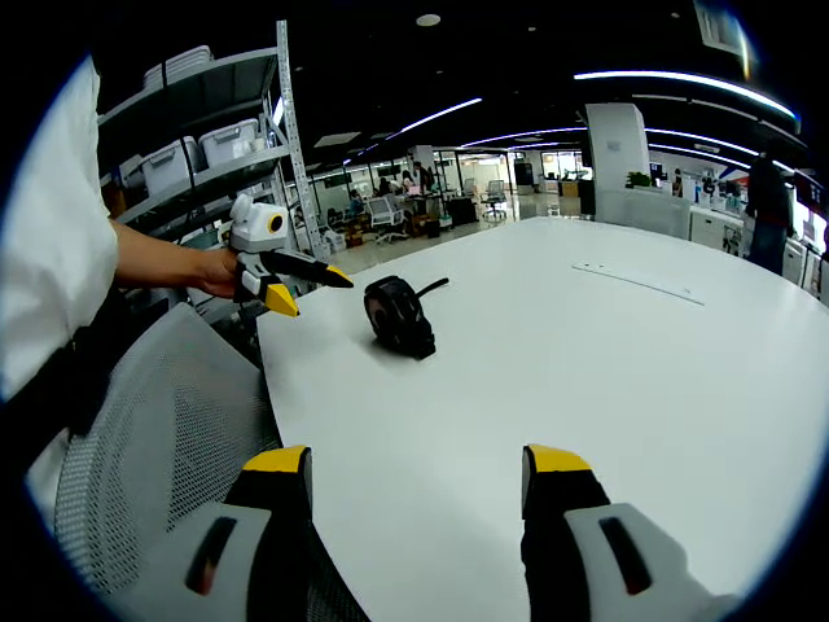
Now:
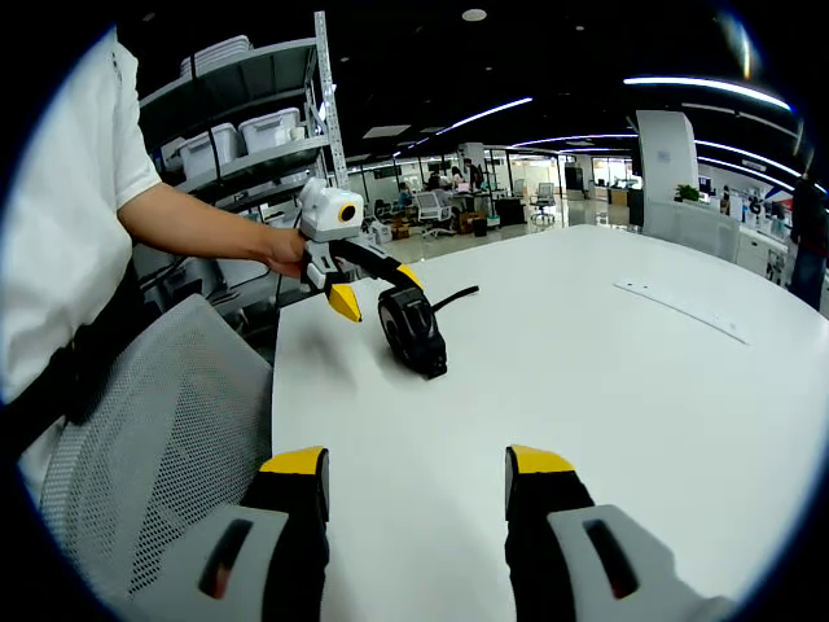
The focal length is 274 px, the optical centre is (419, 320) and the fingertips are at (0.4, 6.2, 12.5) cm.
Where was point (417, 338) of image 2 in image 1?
[407, 323]
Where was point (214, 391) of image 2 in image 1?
[213, 396]
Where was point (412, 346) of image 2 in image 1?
[402, 331]
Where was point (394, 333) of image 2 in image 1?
[382, 322]
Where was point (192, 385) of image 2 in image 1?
[189, 390]
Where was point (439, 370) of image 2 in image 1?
[429, 350]
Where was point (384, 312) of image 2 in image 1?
[371, 303]
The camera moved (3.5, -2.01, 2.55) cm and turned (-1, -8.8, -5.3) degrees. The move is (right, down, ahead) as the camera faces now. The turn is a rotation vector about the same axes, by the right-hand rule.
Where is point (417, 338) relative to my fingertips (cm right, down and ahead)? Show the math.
Same point in image 1: (407, 323)
Lens distortion: small
With the camera's turn undone = (407, 323) rotated by (1, 8.8, 5.3) degrees = (449, 319)
Disparity in x = 449 - 417 = 32 px
Pixels from centre = 449 - 419 = 30 px
Depth = (focal length · move right - pixels from centre · move ahead) / disparity = (274 · 3.5 - 30 · 2.55) / 32 = (959 - 76.5) / 32 = 882.5 / 32 = 27.6 cm
Right of the camera = (x - centre x) · depth / focal length = (417 - 419) · 27.6 / 274 = -0.2 cm
Down from the camera = (y - centre y) · depth / focal length = (338 - 320) · 27.6 / 274 = 1.8 cm
From the fingertips = (right, down, depth) - fingertips = (-0.2, 1.8, 27.6) - (0.4, 6.2, 12.5) = (-0.6, -4.4, 15.1) cm
Would closing now pinch that exact spot? no
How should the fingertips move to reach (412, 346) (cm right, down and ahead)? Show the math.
Same point in image 1: (402, 331)
Lens distortion: small
With the camera's turn undone = (402, 331) rotated by (1, 8.8, 5.3) degrees = (443, 327)
Disparity in x = 443 - 412 = 31 px
Pixels from centre = 443 - 419 = 24 px
Depth = (focal length · move right - pixels from centre · move ahead) / disparity = (274 · 3.5 - 24 · 2.55) / 31 = (959 - 61.2) / 31 = 897.8 / 31 = 29.0 cm
Right of the camera = (x - centre x) · depth / focal length = (412 - 419) · 29.0 / 274 = -0.7 cm
Down from the camera = (y - centre y) · depth / focal length = (346 - 320) · 29.0 / 274 = 2.8 cm
From the fingertips = (right, down, depth) - fingertips = (-0.7, 2.8, 29.0) - (0.4, 6.2, 12.5) = (-1.1, -3.4, 16.5) cm
Would closing now pinch that exact spot? no
